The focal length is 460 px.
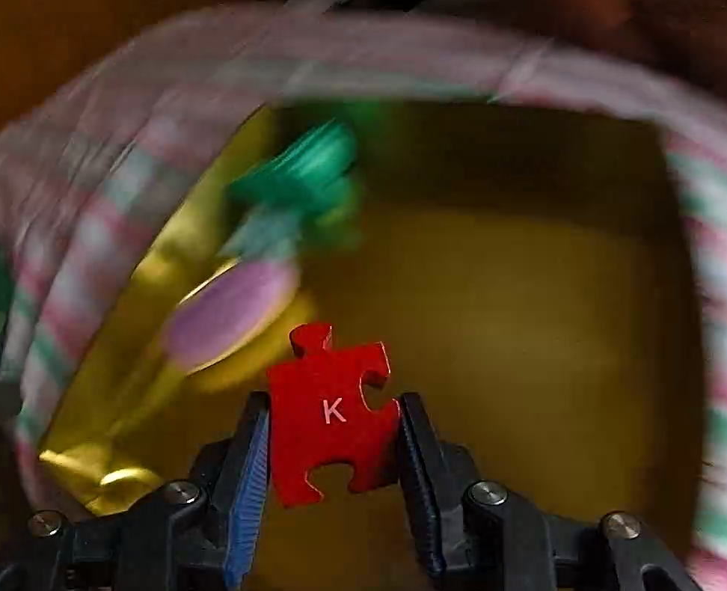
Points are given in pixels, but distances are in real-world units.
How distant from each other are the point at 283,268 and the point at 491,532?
0.663 feet

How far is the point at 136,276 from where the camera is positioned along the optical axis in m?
0.226

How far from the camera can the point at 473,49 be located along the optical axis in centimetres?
38.3

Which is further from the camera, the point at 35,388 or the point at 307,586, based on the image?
the point at 35,388

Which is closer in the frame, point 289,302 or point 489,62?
point 289,302

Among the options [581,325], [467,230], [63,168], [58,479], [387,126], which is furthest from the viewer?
[63,168]

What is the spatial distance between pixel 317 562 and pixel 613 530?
0.490ft

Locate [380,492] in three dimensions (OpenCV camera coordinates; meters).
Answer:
(0.008, 0.088, 0.192)

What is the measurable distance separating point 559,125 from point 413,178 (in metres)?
0.103

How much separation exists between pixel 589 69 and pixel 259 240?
31.6 cm

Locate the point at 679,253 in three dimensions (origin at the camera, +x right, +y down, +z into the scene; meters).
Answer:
(0.162, -0.020, 0.193)

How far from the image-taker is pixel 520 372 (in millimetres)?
209

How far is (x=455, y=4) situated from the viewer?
0.856 metres

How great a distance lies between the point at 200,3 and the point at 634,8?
997 millimetres

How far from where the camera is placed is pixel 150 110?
0.465 meters

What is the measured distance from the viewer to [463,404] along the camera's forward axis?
0.206 m

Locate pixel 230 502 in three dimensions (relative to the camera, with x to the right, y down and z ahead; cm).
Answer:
(-2.3, 3.7, 7.4)

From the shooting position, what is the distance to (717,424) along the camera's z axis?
4.96 inches

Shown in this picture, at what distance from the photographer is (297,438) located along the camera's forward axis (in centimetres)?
10.3

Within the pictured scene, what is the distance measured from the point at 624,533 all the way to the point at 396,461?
0.056 m

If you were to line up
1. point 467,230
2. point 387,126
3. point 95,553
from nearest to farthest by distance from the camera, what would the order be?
point 95,553, point 467,230, point 387,126

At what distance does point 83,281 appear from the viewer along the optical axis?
31.5cm

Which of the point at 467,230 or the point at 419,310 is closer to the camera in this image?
the point at 419,310
